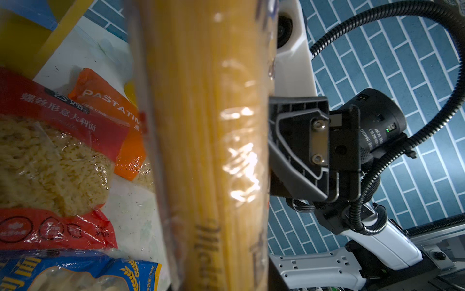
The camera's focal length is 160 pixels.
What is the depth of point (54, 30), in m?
0.18
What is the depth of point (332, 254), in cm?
34.9
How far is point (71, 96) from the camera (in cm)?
28.7
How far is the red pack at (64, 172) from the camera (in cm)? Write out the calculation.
True size ≈ 18.5 cm
Edges: (64, 96), (64, 247)
Apparent size = 247 - 96 = 151 px
Depth = focal length × true size / apparent size = 160 × 18.5 / 151 = 19.6 cm
